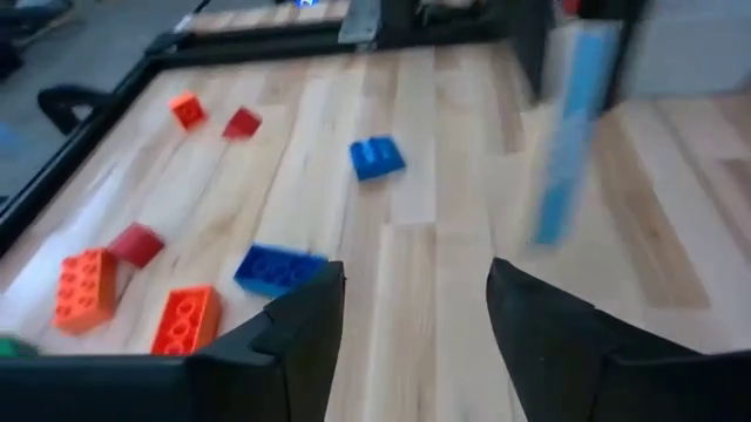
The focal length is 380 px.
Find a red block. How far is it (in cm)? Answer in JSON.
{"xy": [136, 245], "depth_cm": 31.9}
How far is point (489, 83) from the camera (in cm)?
43.4
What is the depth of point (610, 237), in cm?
28.5
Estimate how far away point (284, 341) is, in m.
0.063
